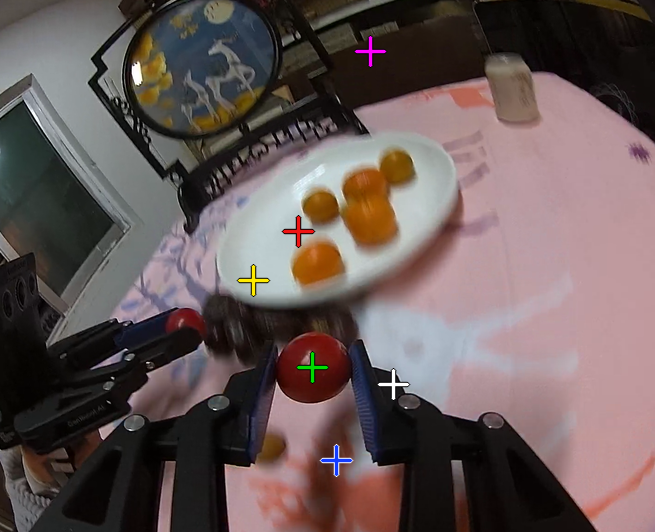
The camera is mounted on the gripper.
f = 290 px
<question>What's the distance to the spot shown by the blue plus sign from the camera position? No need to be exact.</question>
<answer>13 centimeters</answer>
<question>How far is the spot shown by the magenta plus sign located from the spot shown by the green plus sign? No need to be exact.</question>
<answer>116 centimeters</answer>
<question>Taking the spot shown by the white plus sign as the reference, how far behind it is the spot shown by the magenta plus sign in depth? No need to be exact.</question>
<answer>77 centimeters</answer>
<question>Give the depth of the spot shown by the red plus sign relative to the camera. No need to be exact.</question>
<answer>31 centimeters</answer>
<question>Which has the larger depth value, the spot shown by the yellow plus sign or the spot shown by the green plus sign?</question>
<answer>the spot shown by the yellow plus sign</answer>
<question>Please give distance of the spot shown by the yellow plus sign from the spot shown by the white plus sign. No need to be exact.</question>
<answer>21 centimeters</answer>
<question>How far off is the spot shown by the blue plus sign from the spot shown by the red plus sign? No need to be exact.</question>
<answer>23 centimeters</answer>
